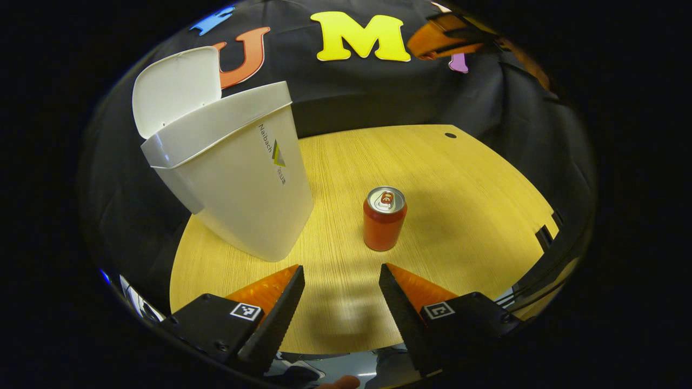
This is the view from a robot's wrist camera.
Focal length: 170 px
The white plastic bin vs the upright red pop can, which is nearer the lens? -> white plastic bin
Based on this photo, what's the distance between the white plastic bin near (238,189) and the upright red pop can near (384,219) (centimeters)? Just the number. -> 17.6
3 centimeters wide hole, the upright red pop can pass or not
True or false? -> false
